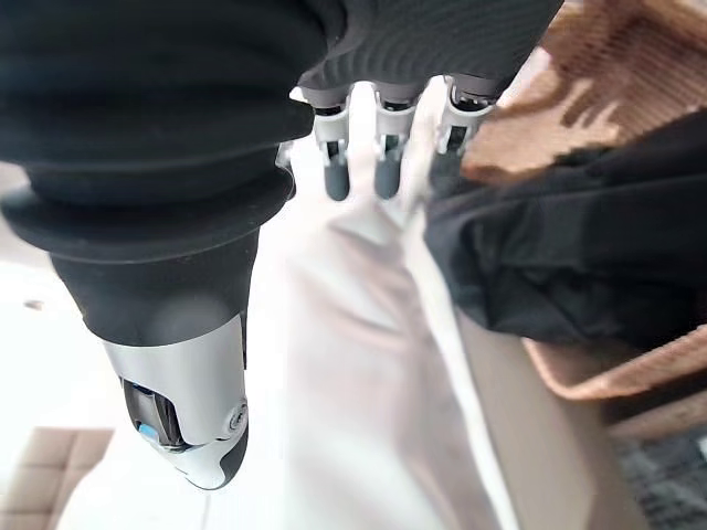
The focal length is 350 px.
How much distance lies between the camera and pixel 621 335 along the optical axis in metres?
0.326

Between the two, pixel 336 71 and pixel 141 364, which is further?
pixel 336 71

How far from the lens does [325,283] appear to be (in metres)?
0.444

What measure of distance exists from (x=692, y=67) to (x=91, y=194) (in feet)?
1.916

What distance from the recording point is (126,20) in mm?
39

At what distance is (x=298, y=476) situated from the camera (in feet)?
1.007

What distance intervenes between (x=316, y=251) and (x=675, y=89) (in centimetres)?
47.1

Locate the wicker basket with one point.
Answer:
(618, 67)

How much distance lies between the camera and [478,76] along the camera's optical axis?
99mm

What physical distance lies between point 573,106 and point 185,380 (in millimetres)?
618

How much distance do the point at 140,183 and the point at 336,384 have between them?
1.087 feet

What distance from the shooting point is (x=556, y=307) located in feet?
1.168

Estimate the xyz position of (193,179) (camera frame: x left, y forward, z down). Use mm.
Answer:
(22, 54, -16)

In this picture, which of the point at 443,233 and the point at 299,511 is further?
the point at 443,233

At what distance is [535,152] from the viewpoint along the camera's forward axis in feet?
1.763

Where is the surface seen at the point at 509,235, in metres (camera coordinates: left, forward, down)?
(-0.189, 0.389, -0.049)

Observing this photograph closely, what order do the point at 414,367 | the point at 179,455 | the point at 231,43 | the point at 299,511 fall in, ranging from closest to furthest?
the point at 231,43, the point at 179,455, the point at 299,511, the point at 414,367

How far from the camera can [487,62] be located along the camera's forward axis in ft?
0.294
